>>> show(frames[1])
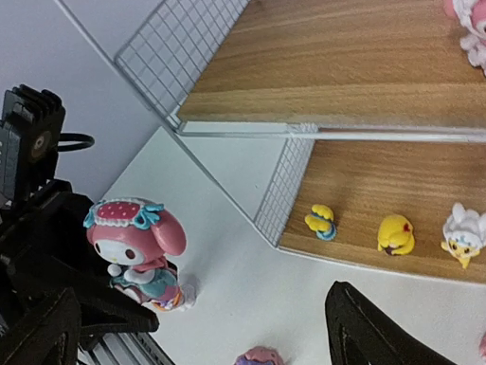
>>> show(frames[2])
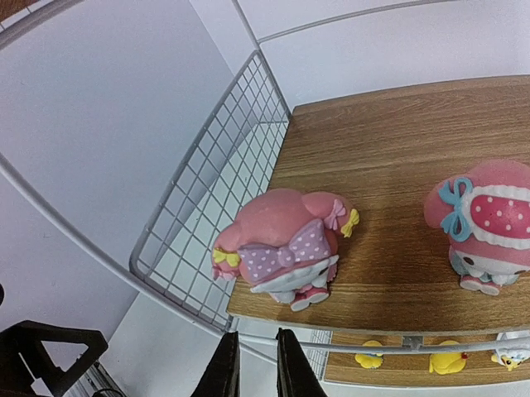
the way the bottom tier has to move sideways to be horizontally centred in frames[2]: left.
